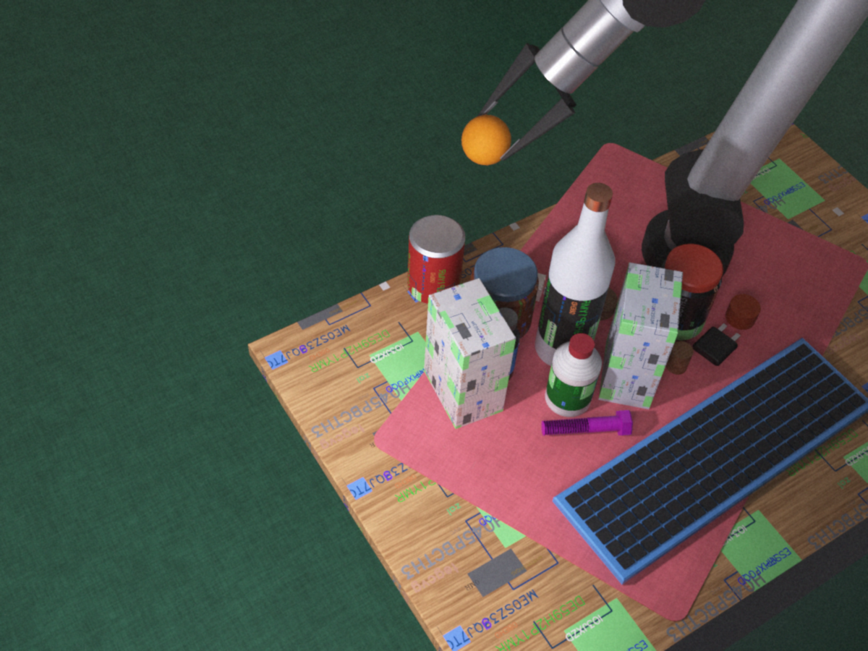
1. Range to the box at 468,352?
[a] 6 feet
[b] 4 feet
[b] 4 feet
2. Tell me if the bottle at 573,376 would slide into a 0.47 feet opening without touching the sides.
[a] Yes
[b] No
[a] Yes
